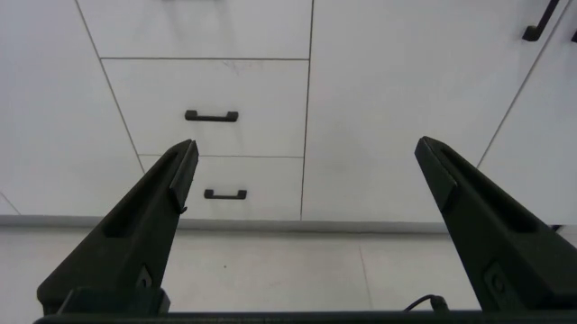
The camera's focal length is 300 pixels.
For the log: distance between the point at column 478, row 48 and the drawers located at column 212, row 114? -> Around 484 mm.
The point at column 478, row 48 or the point at column 106, row 106, which one's closer? -> The point at column 478, row 48.
Does the point at column 26, row 267 appear closer to the camera than the point at column 104, row 13 in this picture? Answer yes or no. -> No.
Along the viewing direction, how far away is the point at column 300, row 297? -> Around 718 mm.
